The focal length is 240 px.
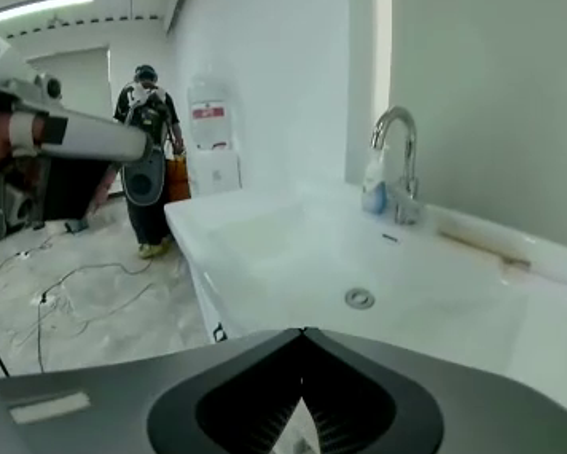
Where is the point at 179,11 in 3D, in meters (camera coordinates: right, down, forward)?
(-1.550, -2.982, 2.559)

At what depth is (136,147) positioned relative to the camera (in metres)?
0.16

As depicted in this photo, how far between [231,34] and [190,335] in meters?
1.82

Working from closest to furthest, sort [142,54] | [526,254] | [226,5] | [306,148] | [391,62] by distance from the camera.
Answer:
[526,254] → [391,62] → [306,148] → [226,5] → [142,54]

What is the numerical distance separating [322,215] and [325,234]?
58mm

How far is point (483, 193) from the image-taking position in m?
0.51

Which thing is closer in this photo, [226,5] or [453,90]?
[453,90]

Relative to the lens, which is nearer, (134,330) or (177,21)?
(134,330)

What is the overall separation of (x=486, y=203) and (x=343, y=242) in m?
0.41

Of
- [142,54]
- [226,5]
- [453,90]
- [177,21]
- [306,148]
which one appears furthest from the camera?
[142,54]

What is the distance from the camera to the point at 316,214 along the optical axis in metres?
0.72

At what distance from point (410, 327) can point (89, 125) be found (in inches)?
21.46

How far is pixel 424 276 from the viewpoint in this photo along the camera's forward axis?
452 millimetres

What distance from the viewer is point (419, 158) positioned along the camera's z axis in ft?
2.15

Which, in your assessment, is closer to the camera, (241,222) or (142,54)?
(241,222)

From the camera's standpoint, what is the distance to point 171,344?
47.37 inches

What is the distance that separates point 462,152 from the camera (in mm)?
535

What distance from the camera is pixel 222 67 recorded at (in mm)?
1394

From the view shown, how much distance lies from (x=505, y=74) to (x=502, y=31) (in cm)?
11.5

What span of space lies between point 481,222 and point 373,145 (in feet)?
1.00

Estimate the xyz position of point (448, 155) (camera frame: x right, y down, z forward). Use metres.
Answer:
(0.465, -0.202, 0.573)

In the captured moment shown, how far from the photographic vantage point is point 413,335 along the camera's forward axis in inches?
15.76

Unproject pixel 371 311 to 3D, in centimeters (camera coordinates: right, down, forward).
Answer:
(18.7, 18.4, 48.3)
